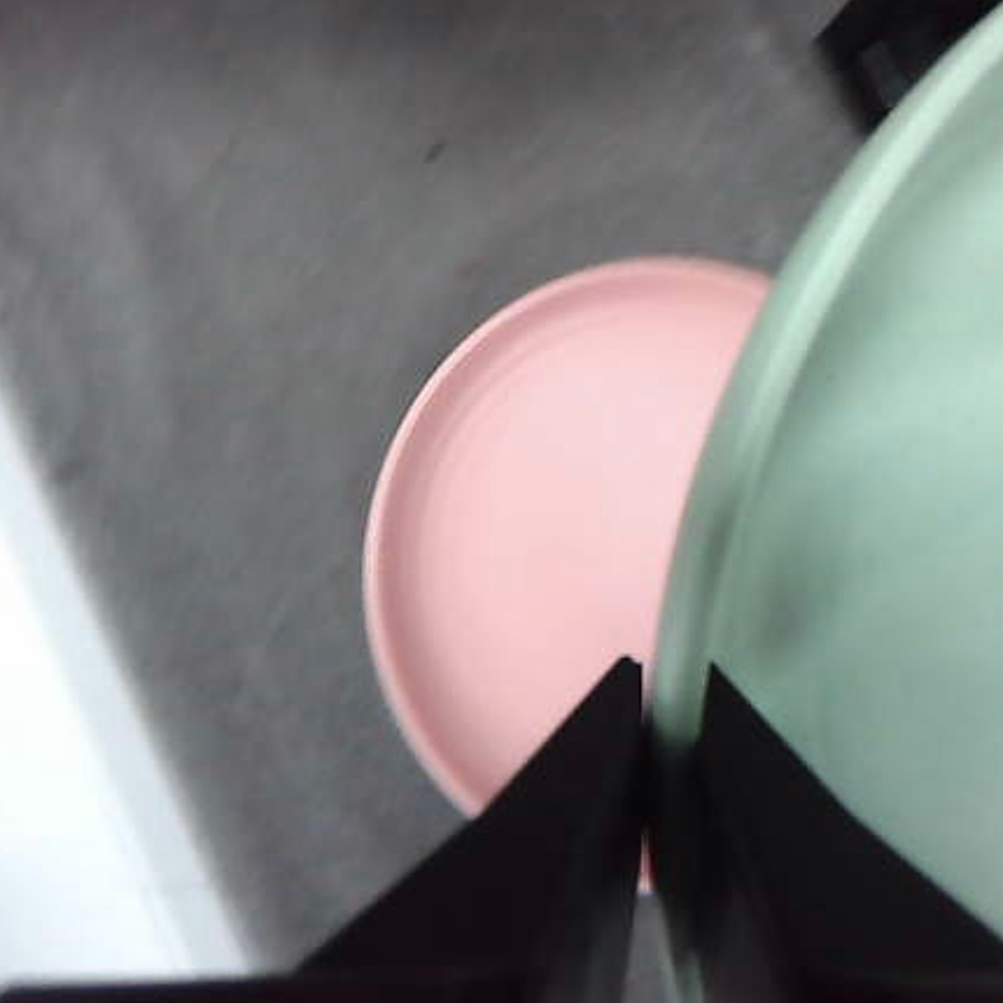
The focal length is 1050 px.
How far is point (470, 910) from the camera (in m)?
0.073
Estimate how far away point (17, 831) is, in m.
0.301
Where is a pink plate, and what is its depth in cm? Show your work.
Pixel: (542, 453)
Edge pixels: (448, 794), (610, 263)
Size in pixels = sqrt((610 - 448)^2 + (794 - 263)^2) = 555 px
Real size: about 18.1 cm
Depth = focal length * real size / size in pixels = 1050 * 18.1 / 555 = 34.2 cm
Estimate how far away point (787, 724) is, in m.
0.150
